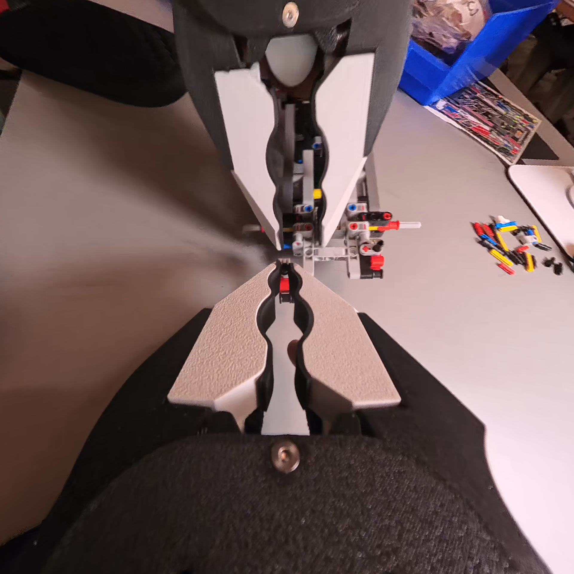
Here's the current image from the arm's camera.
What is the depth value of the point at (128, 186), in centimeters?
20.2 centimeters

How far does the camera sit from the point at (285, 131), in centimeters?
18.6 centimeters

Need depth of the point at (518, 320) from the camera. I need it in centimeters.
22.5 centimeters

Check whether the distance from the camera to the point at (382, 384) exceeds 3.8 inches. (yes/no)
No

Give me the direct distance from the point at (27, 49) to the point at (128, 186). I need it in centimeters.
17.6 centimeters

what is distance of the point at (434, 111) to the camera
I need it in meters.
0.361 meters

